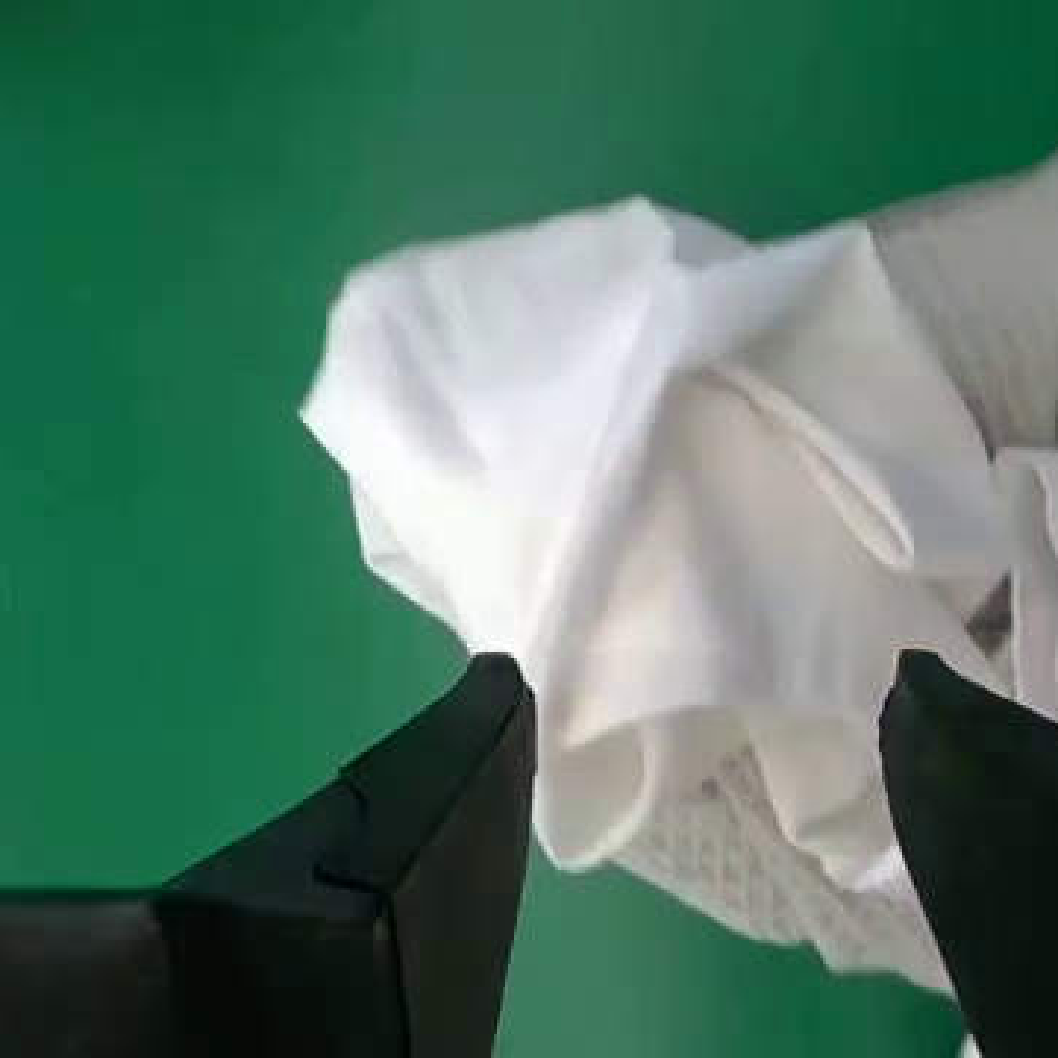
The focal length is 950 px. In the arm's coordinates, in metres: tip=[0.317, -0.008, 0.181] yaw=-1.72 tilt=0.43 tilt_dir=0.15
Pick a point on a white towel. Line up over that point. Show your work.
White towel: pixel (697, 530)
Where the gripper would land: (725, 656)
Error right in the picture ~ -0.005 m
Error up in the picture ~ 0.027 m
Picture right, in the arm's axes = (cos(yaw), sin(yaw)) = (cos(-1.72), sin(-1.72)) = (-0.149, -0.989)
Picture up, in the arm's axes = (-sin(yaw), cos(yaw)) = (0.989, -0.149)
Move = error right * picture right + error up * picture up = -0.005 * (-0.149, -0.989) + 0.027 * (0.989, -0.149) = (0.027, 0.001) m
Goal = tip + move = (0.317, -0.008) + (0.027, 0.001) = (0.344, -0.007) m
Distance to move = sqrt(0.027**2 + 0.001**2) = 0.027 m
Lined up before the move (within 0.02 m)? 0.027 >= 0.02, so no
